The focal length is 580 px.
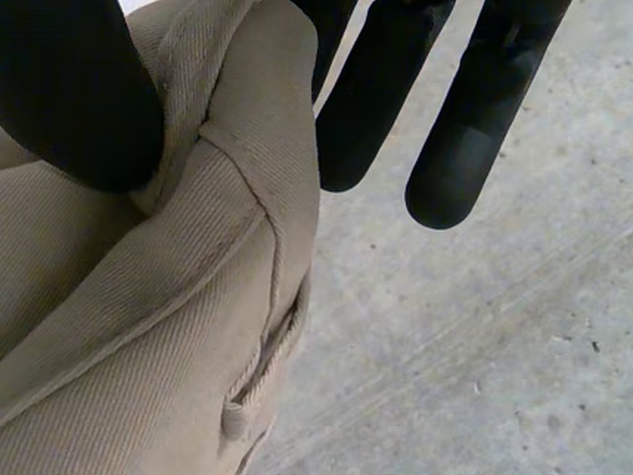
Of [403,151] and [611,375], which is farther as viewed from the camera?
[403,151]

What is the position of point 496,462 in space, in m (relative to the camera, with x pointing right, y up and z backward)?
(0.167, -0.210, -0.572)

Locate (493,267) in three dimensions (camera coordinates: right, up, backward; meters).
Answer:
(0.182, -0.031, -0.626)

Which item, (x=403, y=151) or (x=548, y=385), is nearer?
(x=548, y=385)

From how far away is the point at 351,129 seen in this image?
5.99 inches

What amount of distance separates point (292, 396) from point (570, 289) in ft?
1.02

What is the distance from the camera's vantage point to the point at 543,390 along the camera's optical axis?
0.58m

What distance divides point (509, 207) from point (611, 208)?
94 mm

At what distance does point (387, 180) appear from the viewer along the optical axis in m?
0.69

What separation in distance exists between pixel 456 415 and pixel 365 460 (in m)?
0.10

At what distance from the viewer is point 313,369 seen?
664 mm

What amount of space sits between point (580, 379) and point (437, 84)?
360mm

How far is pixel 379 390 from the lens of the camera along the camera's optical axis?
0.63 m

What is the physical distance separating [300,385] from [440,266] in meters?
0.20

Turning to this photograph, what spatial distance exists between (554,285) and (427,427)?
188mm

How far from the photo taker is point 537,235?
0.62 meters

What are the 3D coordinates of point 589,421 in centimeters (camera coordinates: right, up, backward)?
(24.4, -16.5, -55.6)

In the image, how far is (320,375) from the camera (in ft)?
2.16

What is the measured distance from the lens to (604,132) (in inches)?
24.53

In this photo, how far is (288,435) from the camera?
2.136ft
